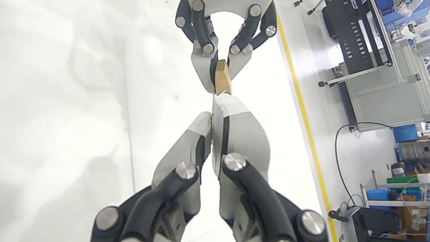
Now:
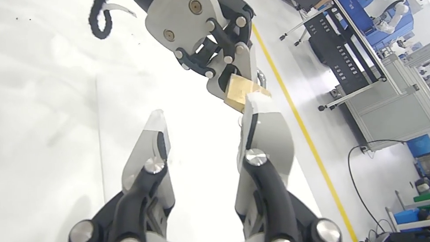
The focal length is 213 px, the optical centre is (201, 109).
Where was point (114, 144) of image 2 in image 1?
[141, 108]
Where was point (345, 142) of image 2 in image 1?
[337, 120]
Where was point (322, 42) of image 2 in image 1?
[336, 15]
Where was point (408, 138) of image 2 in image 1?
[397, 125]
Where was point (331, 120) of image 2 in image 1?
[328, 97]
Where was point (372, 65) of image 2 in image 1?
[381, 48]
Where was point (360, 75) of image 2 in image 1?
[367, 56]
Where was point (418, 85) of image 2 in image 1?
[420, 75]
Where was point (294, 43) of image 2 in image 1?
[307, 12]
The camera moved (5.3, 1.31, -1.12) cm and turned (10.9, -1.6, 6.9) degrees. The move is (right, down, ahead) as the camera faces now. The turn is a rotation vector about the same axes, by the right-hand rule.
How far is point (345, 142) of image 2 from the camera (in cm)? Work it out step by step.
Match in image 1: (337, 120)
Lens distortion: small
Corrected for the turn = (337, 120) rotated by (-10.9, 1.6, -6.9) degrees = (351, 144)
Shift in x = 351 - 345 = 6 px, too small to triangulate
Depth by eye ~ 257.8 cm
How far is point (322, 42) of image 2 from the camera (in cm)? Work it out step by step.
Match in image 1: (336, 15)
Lens distortion: small
Corrected for the turn = (336, 15) rotated by (-10.9, 1.6, -6.9) degrees = (325, 44)
Shift in x = 325 - 322 = 3 px, too small to triangulate
Depth by eye ~ 268.2 cm
